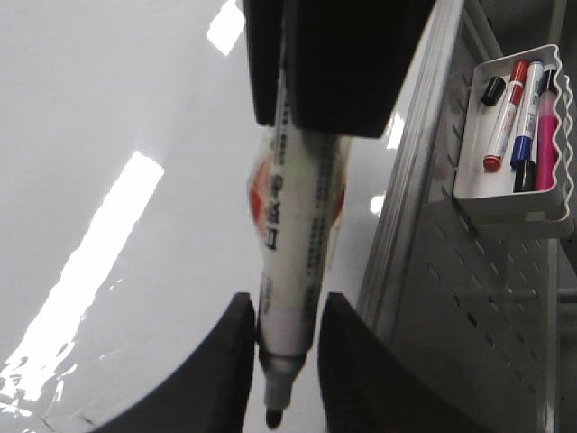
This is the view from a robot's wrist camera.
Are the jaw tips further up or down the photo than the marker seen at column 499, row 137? Down
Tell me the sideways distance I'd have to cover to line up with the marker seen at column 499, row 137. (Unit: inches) Right 8.7 inches
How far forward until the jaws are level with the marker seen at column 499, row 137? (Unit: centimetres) Around 35.2 centimetres
